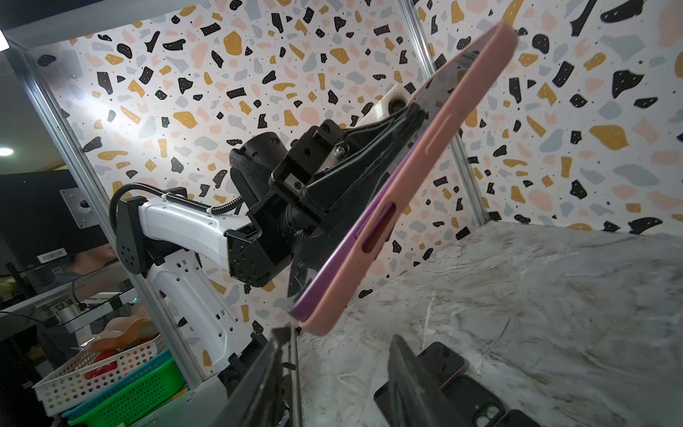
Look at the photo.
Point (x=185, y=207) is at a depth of 344 millimetres.
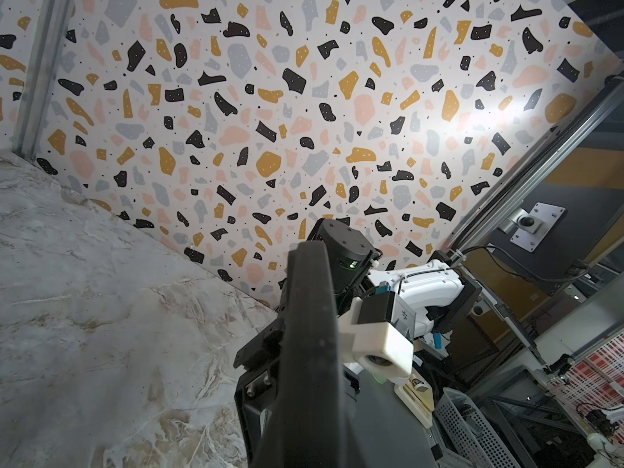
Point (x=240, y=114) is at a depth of 640 millimetres.
